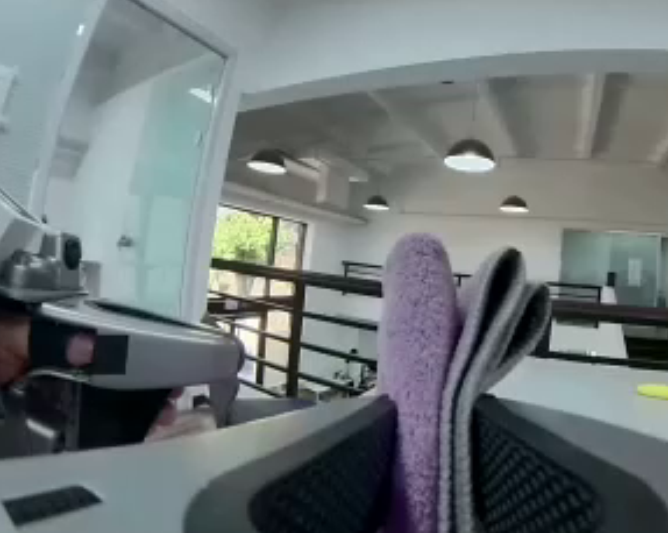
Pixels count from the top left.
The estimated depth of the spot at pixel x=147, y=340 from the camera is 0.17 m.
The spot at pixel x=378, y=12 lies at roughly 1.86 m from the camera.
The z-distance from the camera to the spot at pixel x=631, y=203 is 4.84 m.
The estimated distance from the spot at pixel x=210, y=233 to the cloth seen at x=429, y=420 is 2.48 m.
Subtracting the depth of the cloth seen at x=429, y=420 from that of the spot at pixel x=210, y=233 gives 2.31 m.
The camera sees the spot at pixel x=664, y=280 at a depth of 4.67 m.
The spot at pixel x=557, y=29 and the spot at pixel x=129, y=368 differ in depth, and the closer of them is the spot at pixel x=129, y=368.
